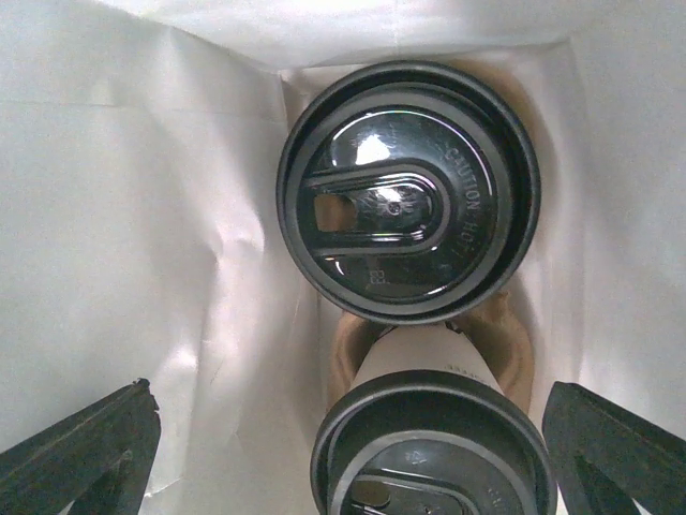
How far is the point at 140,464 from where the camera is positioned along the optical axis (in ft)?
0.288

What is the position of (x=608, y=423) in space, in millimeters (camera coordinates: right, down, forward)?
(47, 29, 73)

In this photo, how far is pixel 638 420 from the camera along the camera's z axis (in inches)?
2.84

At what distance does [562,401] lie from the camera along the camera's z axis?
0.086 m

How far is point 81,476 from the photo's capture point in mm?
69

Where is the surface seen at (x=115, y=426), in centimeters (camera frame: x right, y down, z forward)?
(-4.2, 3.2, 7.8)

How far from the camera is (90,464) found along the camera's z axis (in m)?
0.071

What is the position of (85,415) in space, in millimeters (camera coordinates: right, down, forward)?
(-46, 28, 75)

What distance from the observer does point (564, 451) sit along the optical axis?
0.279 feet

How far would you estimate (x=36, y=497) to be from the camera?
0.060 meters

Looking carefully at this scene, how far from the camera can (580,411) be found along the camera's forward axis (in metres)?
0.080

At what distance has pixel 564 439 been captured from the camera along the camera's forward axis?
86 mm
